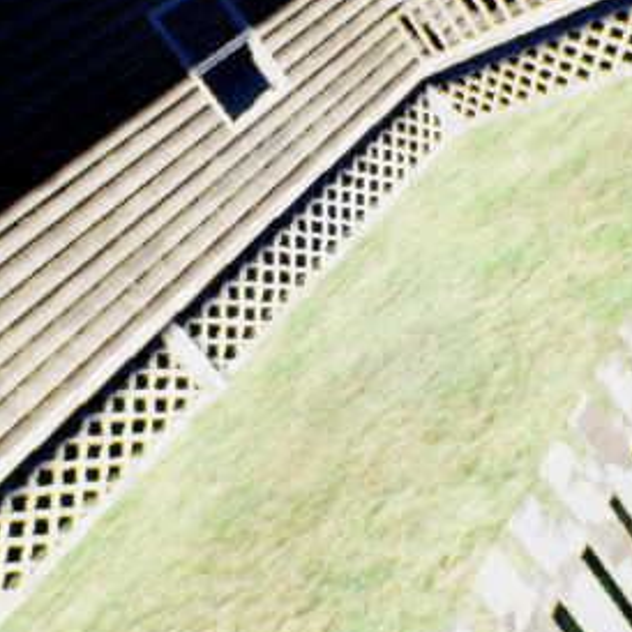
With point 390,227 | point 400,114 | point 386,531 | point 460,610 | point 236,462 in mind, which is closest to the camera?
point 460,610

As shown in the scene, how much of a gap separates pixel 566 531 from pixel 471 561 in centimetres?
182

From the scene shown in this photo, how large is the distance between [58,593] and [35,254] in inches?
117

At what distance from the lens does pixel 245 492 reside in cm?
599

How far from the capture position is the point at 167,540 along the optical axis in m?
6.17

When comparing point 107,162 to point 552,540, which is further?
point 107,162

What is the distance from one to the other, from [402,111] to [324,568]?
6586 millimetres

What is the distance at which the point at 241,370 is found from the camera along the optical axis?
8096 millimetres

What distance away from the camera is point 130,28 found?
7.47 meters

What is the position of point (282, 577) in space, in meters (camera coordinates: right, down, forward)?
(-0.21, 1.60, 4.88)

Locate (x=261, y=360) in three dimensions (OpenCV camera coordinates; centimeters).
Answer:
(-57, 43, 794)

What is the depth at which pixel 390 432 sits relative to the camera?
5.37 m

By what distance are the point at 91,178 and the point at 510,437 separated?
4.82 m

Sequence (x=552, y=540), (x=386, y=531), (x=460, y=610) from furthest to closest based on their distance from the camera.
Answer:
(x=386, y=531)
(x=460, y=610)
(x=552, y=540)

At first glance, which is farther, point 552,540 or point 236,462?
point 236,462

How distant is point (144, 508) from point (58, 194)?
3.03 meters

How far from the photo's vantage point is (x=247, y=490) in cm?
600

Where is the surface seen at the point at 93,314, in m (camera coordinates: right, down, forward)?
(-2.16, -0.05, 7.25)

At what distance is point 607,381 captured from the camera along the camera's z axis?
238 centimetres

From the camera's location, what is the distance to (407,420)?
536 cm

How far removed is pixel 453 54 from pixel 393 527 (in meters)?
6.51

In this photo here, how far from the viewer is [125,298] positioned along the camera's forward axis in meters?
7.42

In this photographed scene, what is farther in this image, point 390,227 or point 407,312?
point 390,227
